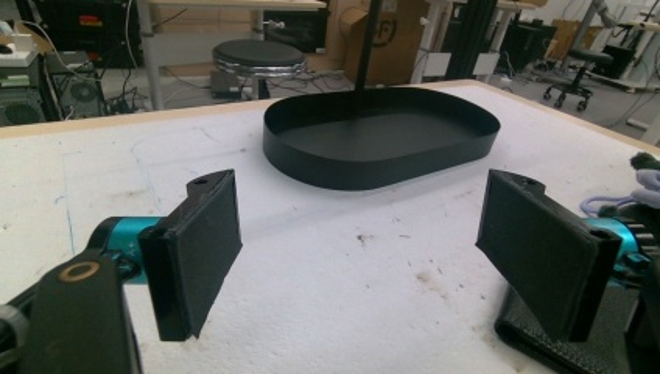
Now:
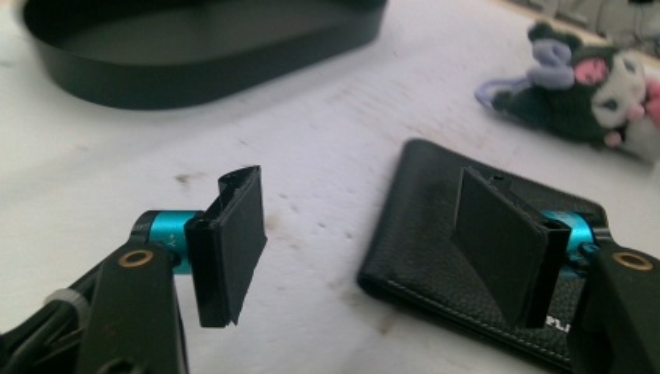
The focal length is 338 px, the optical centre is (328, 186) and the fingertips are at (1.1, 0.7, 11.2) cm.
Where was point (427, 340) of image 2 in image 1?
out of view
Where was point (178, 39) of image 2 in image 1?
[344, 142]
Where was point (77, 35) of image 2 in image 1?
[287, 132]
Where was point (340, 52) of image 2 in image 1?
[461, 163]
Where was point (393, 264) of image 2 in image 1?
[525, 317]
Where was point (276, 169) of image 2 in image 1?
[423, 241]
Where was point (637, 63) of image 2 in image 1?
out of view
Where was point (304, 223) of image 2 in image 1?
[448, 282]
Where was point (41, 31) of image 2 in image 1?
[271, 127]
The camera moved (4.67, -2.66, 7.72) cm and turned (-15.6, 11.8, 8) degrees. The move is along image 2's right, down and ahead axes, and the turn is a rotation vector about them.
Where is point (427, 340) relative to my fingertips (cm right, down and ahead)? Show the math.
Match in image 1: out of view, so can't triangulate
Estimated depth ≈ 13.4 cm
Right of the camera = (x - centre x) * depth / focal length = (427 - 328) * 13.4 / 338 = 3.9 cm
Down from the camera = (y - centre y) * depth / focal length = (340 - 186) * 13.4 / 338 = 6.1 cm
Offset = (right, down, depth) - fingertips = (3.9, 6.1, 13.4) - (1.1, 0.7, 11.2) = (2.8, 5.4, 2.2) cm
Between the fingers? no
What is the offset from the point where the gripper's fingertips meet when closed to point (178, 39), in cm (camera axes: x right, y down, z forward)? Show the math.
Match in image 1: (344, 142)
Lens distortion: small
With the camera's turn undone = (344, 142) rotated by (15.6, -11.8, -8) degrees = (258, 44)
Disparity in x = 258 - 178 = 80 px
Pixels from centre = 258 - 328 = -70 px
Depth = (focal length * move right - pixels from centre * move ahead) / disparity = (338 * 4.67 - (-70) * 7.72) / 80 = (1578.46 - (-540.4)) / 80 = 2118.86 / 80 = 26.5 cm
Right of the camera ≈ -11.9 cm
Down from the camera ≈ -11.6 cm
Offset = (right, down, depth) - fingertips = (-11.9, -11.6, 26.5) - (1.1, 0.7, 11.2) = (-13.0, -12.3, 15.3) cm
Between the fingers? no
